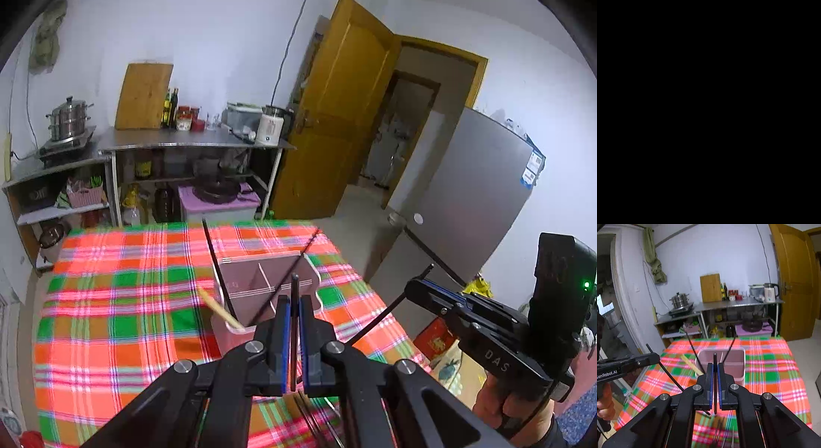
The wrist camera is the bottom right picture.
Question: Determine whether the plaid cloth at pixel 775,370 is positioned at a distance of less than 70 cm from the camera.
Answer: yes

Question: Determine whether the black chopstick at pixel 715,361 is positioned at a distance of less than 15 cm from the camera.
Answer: yes

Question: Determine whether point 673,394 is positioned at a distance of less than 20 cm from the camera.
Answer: no

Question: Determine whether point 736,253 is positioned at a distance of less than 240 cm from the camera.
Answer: yes

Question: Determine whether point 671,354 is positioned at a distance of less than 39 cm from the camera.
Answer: no

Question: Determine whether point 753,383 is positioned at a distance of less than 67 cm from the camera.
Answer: yes

